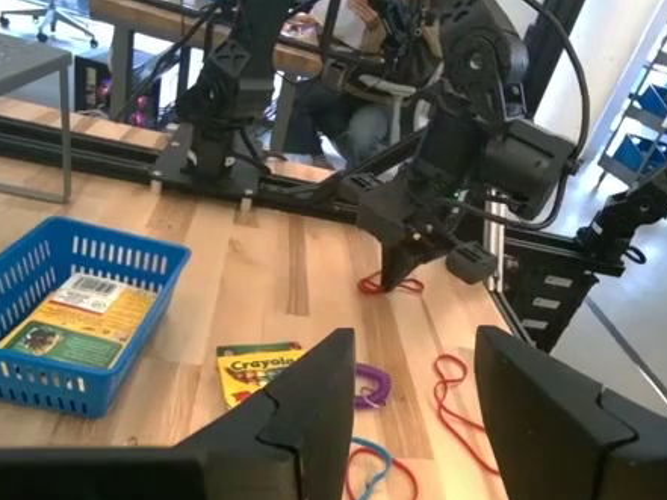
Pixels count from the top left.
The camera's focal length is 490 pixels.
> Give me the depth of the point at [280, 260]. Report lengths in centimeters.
About 55.1 cm from the camera.
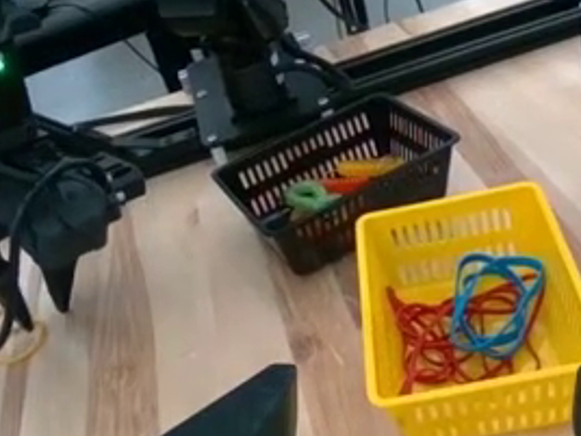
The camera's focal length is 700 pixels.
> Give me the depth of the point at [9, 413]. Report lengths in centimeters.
About 47.4 cm from the camera.
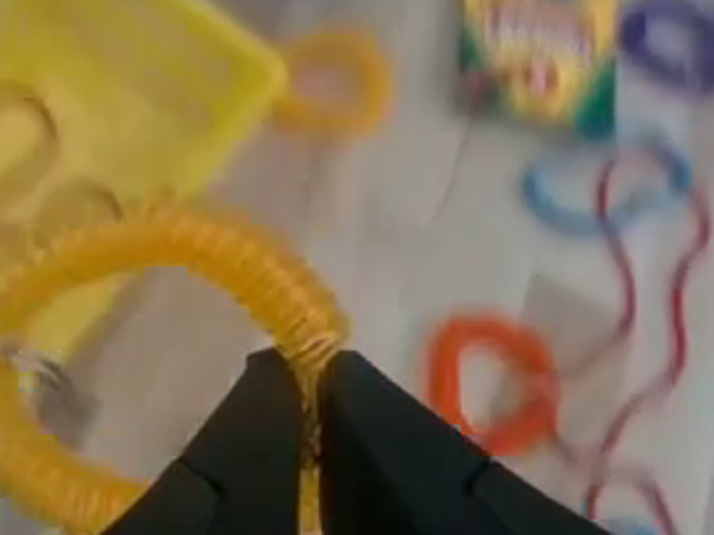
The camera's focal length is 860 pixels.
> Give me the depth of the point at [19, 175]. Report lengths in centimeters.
About 29.5 cm from the camera.
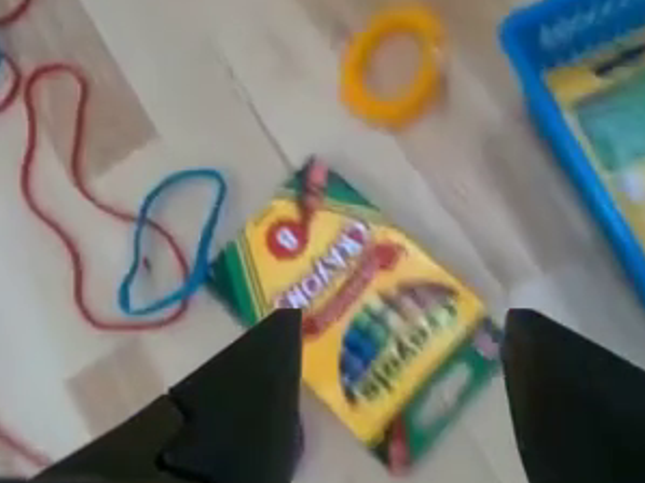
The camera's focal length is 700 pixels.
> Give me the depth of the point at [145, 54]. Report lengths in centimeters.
About 33.5 cm from the camera.
